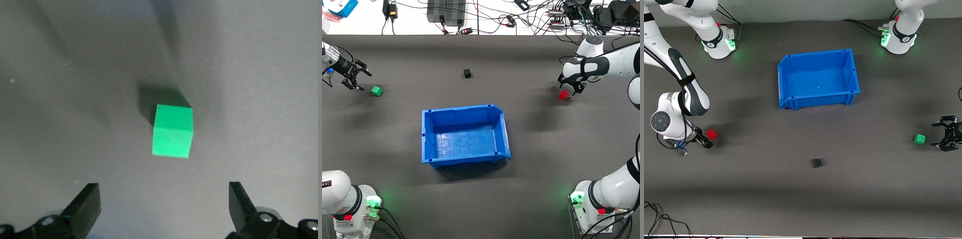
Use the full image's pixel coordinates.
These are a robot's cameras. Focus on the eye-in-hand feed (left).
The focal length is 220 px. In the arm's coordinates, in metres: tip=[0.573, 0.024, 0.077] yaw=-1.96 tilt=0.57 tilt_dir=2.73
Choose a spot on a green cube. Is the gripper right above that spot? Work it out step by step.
Green cube: pixel (172, 130)
Spot straight below the gripper: (168, 149)
Gap right in the image ≈ 0.004 m
Gap up in the image ≈ 0.022 m
Image right, in the arm's axes = (cos(yaw), sin(yaw)) = (cos(-1.96), sin(-1.96)) = (-0.379, -0.925)
Image up, in the arm's axes = (-sin(yaw), cos(yaw)) = (0.925, -0.379)
Move = gap right × image right + gap up × image up = 0.004 × (-0.379, -0.925) + 0.022 × (0.925, -0.379) = (0.019, -0.012) m
Target = tip + move = (0.573, 0.024) + (0.019, -0.012) = (0.592, 0.012) m
Length of the move = √(0.019² + (-0.012)²) = 0.022 m
Lined up (within 0.02 m)? 0.022 ≥ 0.02, so no
